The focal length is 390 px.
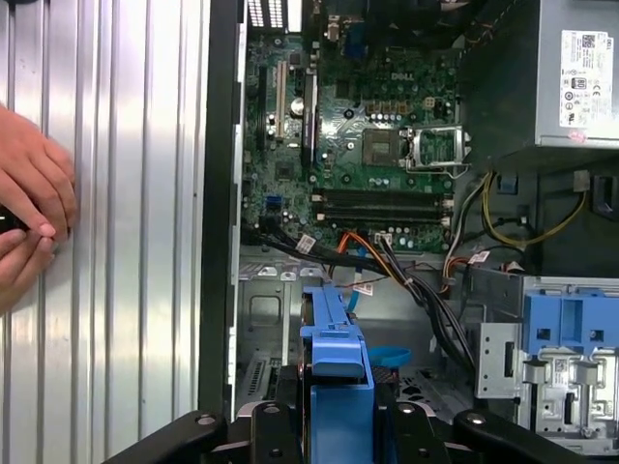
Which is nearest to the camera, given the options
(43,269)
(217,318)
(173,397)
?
(217,318)

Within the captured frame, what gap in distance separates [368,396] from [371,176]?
345 mm

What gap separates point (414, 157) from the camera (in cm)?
43.8

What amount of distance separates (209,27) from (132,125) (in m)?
0.222

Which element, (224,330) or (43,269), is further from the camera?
(43,269)

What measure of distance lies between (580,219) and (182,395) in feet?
1.563

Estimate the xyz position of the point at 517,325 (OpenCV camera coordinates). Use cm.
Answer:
(16.7, 7.1, 30.2)

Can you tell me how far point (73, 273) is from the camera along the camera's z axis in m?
0.455

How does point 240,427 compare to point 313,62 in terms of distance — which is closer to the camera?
point 240,427

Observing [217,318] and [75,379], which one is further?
[75,379]

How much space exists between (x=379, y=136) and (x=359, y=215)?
0.094 meters

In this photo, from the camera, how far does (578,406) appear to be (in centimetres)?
30.5

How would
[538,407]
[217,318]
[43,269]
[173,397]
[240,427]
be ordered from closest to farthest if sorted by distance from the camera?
[240,427] → [217,318] → [538,407] → [43,269] → [173,397]

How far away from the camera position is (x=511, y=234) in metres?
0.456

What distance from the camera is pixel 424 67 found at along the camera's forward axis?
1.457ft

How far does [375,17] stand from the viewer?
0.345 metres

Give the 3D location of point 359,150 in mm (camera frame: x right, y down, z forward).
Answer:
(60, -99, 443)

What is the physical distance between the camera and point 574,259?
383 mm

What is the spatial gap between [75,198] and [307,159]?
0.280 metres

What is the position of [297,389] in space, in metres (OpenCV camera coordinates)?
(-0.003, 0.053, 0.132)

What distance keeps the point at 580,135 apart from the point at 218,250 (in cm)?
30.1

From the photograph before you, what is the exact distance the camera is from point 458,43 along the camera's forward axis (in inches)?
16.50

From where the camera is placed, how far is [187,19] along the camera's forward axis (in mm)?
456
